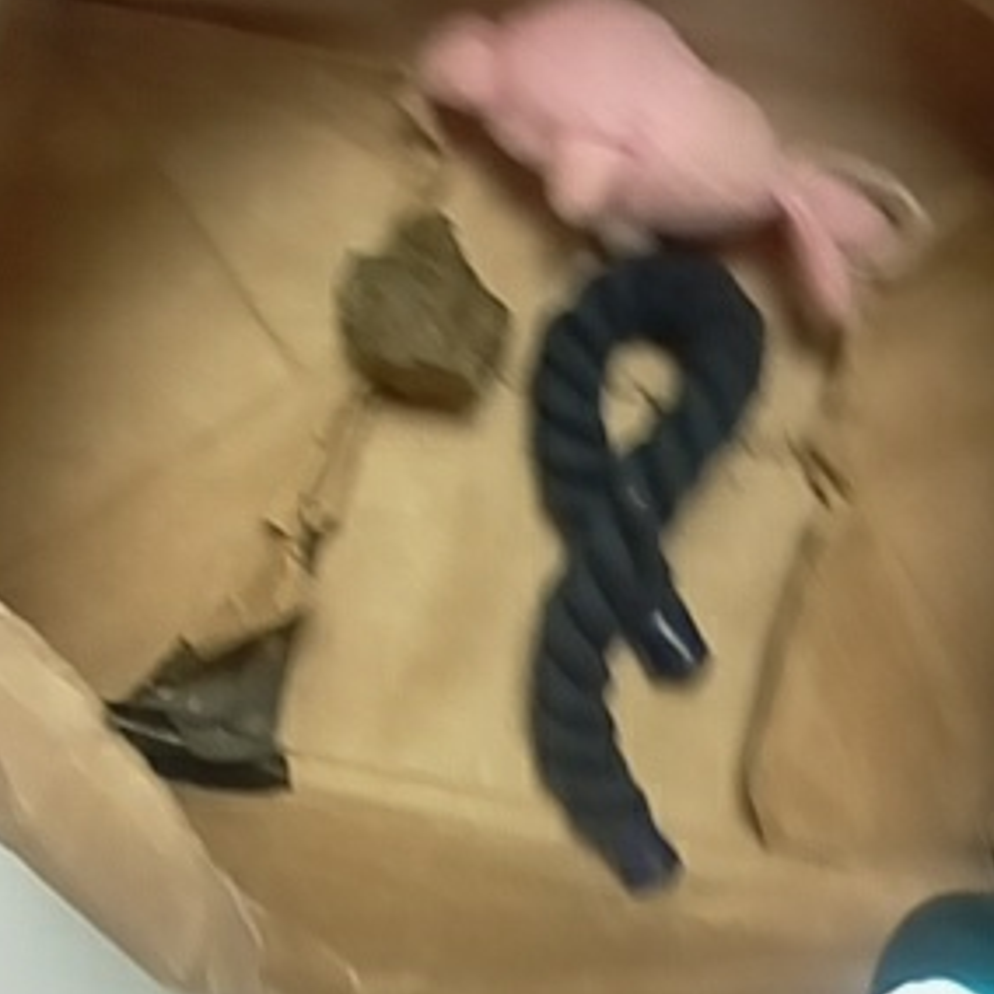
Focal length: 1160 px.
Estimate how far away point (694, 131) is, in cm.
22.4
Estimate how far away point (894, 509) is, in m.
0.24
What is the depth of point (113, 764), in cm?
12.2
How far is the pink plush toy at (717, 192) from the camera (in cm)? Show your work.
True span ≈ 10.0 cm
Endpoints: (466, 15), (855, 289)
Span in pixels = √((855 - 466)² + (289 - 15)²) = 476 px
Distance = focal length × true span / span in pixels = 1160 × 10.0 / 476 = 24.4 cm
